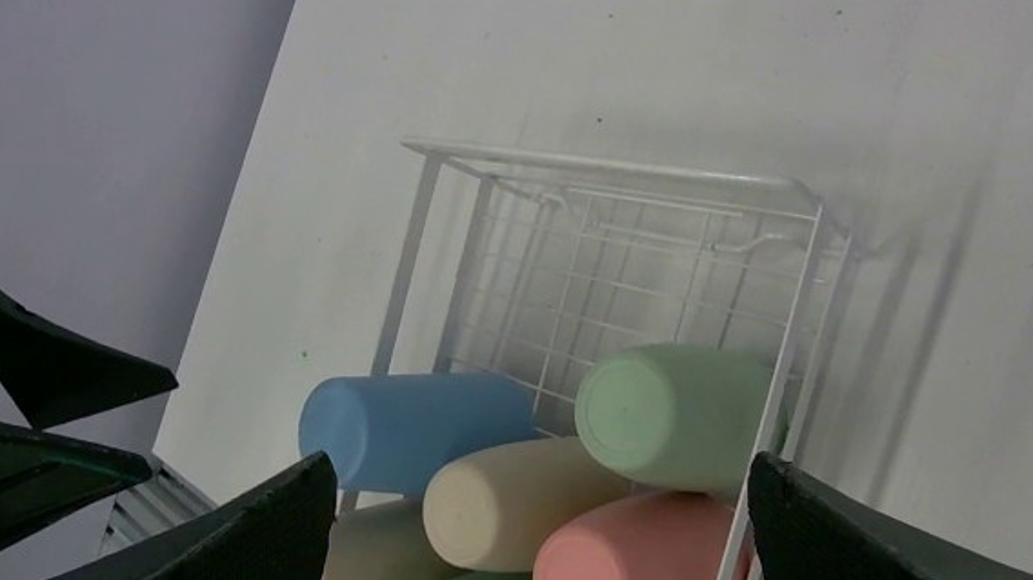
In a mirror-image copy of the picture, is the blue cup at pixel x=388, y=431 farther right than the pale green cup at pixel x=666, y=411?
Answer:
yes
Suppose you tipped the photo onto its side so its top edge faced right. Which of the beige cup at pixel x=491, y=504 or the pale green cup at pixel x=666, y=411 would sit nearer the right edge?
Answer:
the pale green cup
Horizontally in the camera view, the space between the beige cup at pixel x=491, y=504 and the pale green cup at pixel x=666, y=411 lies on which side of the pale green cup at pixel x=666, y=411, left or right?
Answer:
left
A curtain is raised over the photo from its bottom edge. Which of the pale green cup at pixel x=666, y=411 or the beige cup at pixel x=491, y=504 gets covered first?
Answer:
the beige cup
